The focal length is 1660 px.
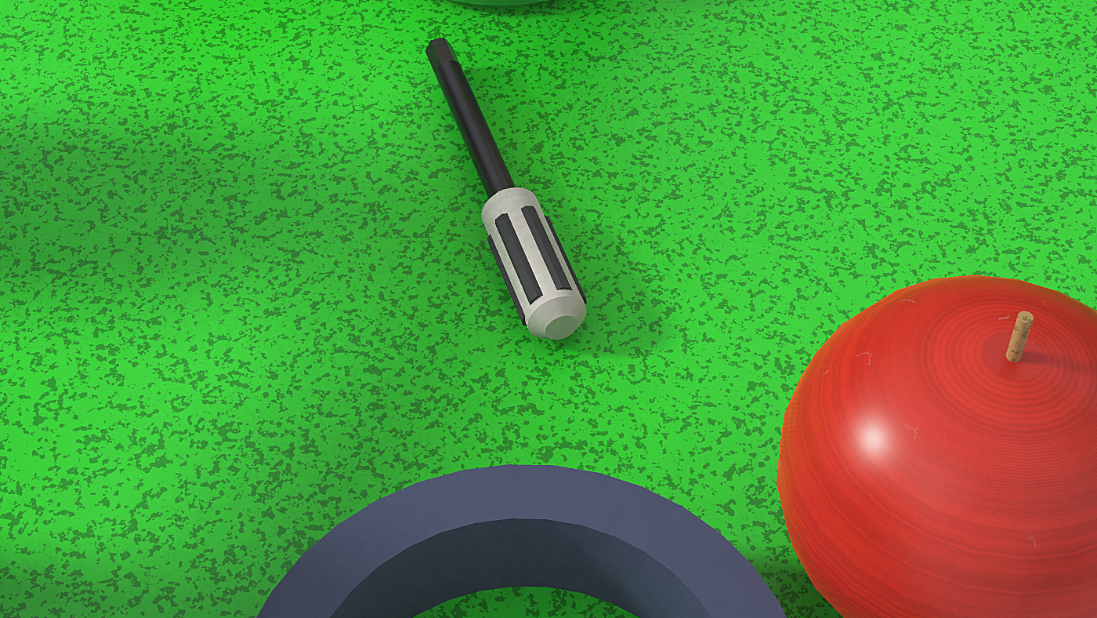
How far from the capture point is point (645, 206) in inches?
15.57

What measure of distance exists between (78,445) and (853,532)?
16.8cm

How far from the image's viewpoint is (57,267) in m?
0.386

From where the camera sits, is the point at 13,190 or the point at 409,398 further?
the point at 13,190

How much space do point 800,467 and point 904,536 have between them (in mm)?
25

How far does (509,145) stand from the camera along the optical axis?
0.410m

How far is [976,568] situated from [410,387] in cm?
13.7

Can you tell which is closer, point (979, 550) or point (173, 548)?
point (979, 550)

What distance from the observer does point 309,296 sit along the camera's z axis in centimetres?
37.9

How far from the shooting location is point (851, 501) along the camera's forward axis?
280 millimetres

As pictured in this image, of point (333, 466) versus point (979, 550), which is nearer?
point (979, 550)

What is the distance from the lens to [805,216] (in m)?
0.392

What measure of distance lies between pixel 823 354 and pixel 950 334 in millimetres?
26

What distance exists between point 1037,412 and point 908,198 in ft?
0.431

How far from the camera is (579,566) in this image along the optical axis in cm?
31.9

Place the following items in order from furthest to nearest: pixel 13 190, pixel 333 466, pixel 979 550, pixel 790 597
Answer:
pixel 13 190 > pixel 333 466 > pixel 790 597 > pixel 979 550

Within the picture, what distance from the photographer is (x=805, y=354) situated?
36.5cm

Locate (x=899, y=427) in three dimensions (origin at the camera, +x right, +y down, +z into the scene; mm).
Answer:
(58, 20, 276)

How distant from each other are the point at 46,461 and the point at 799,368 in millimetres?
162

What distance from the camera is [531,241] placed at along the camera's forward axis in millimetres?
369

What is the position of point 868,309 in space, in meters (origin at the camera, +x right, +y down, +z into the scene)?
(0.058, 0.000, 0.301)

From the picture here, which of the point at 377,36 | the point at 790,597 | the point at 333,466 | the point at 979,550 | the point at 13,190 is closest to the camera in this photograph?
the point at 979,550

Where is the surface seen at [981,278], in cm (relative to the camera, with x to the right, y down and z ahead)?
(7.8, -0.6, 29.8)
